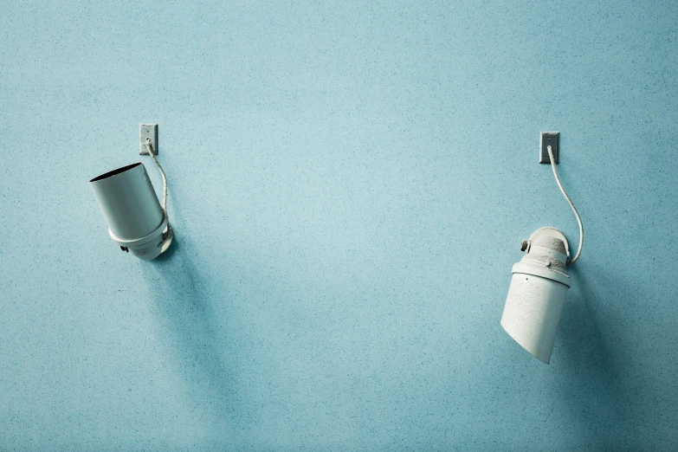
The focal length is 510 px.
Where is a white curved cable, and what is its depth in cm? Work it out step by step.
Location: (571, 205)
Opposite edges: (550, 146), (581, 253)
Size in pixels = sqrt((581 - 550)**2 + (253 - 146)**2) = 111 px
Real size ~ 38.0 cm
Depth = focal length * real size / size in pixels = 510 * 38.0 / 111 = 174.6 cm
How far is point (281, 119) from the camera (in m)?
1.789
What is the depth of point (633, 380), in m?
1.765
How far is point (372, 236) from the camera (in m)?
1.789
